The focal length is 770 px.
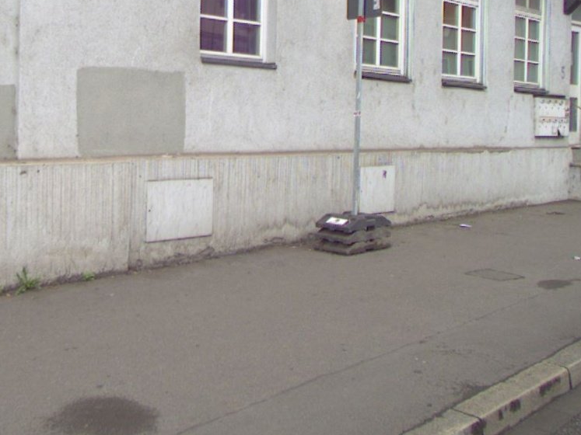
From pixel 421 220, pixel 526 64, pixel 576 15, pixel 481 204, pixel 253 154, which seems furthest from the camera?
pixel 576 15

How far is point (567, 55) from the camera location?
1340 cm

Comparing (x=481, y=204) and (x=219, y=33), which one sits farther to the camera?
(x=481, y=204)

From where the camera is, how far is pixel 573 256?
8389 millimetres

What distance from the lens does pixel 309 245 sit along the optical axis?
26.6 feet

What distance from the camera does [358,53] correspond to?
356 inches

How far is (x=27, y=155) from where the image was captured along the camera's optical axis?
579 centimetres

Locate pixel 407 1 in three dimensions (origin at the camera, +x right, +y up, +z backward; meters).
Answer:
(1.44, 2.63, -9.95)

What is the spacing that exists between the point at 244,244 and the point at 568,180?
7707 millimetres

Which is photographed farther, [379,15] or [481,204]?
[481,204]

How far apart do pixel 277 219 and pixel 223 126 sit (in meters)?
1.16

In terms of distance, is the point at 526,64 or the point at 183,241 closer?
the point at 183,241

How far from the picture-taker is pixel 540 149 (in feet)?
41.7

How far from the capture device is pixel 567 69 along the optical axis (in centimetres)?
1348

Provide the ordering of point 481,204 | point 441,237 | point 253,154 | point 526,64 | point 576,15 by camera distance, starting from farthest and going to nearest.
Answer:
point 576,15 → point 526,64 → point 481,204 → point 441,237 → point 253,154

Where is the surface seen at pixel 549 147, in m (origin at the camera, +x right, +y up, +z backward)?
(3.91, 1.10, -12.93)

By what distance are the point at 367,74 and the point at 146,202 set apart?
145 inches

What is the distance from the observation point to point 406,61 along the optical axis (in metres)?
10.1

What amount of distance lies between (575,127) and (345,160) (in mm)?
6908

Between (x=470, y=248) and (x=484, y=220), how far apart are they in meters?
2.27

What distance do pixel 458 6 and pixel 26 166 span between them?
7.33 m

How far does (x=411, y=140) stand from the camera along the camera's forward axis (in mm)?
10086

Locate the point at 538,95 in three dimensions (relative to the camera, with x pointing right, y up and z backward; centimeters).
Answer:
(374, 184, -1273)
